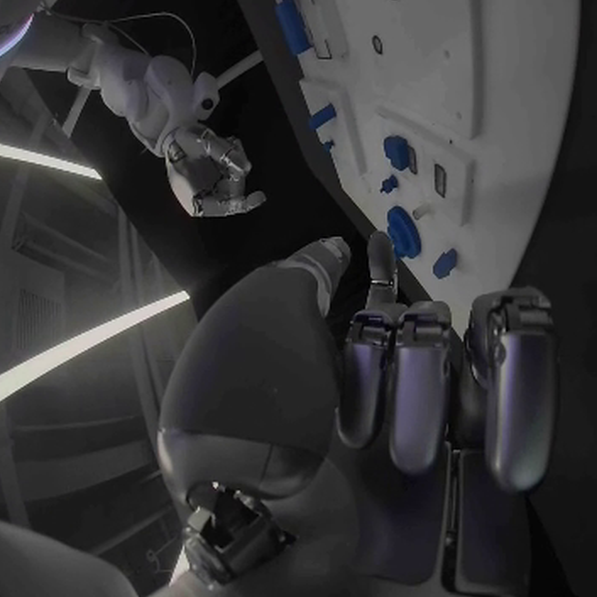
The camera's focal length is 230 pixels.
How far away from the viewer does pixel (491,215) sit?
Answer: 0.12 metres
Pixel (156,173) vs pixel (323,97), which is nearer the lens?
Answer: Pixel (323,97)
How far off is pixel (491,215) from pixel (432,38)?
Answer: 0.11 metres
